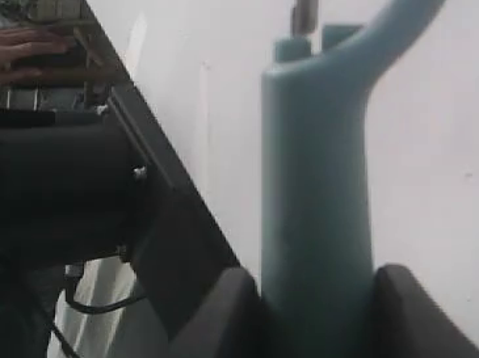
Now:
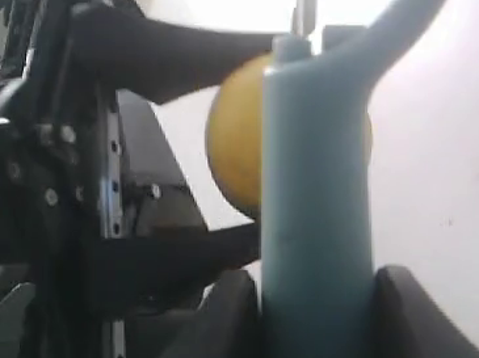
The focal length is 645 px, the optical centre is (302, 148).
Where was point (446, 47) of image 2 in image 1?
out of view
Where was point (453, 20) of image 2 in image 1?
out of view
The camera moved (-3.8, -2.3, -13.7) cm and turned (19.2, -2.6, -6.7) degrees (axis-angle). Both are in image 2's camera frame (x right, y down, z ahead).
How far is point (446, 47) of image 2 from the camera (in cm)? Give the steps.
In image 1: out of view, so can't triangulate
Depth by eye ~ 43.3 cm
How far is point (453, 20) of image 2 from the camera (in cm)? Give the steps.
In image 1: out of view, so can't triangulate
Depth by eye ~ 43.5 cm
